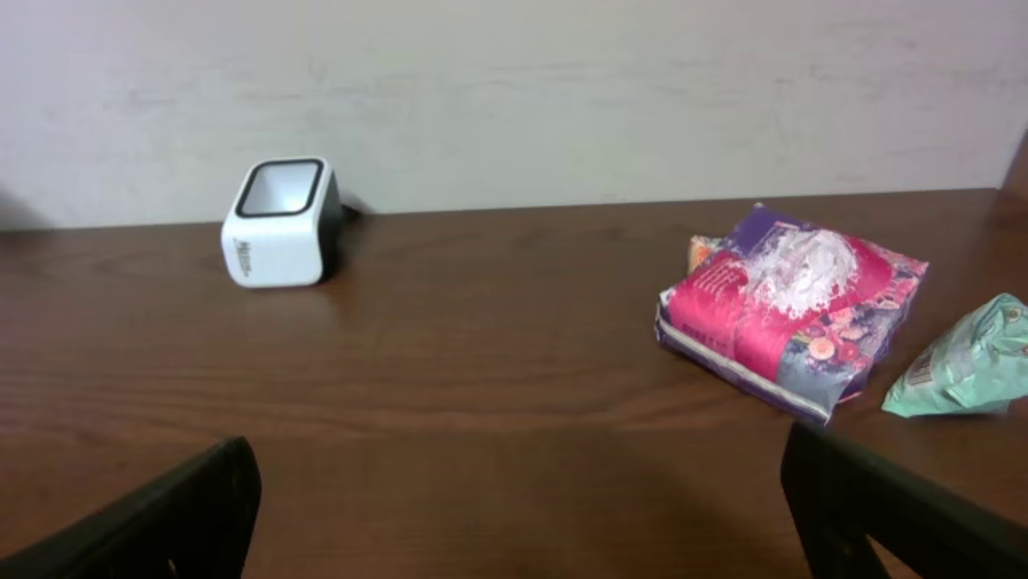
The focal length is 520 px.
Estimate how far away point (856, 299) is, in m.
0.31
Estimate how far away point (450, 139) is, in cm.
56.6
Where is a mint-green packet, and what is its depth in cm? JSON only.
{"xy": [964, 362], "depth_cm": 29.3}
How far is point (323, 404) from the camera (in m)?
0.35
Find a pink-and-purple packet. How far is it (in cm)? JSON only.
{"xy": [795, 306], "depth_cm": 31.1}
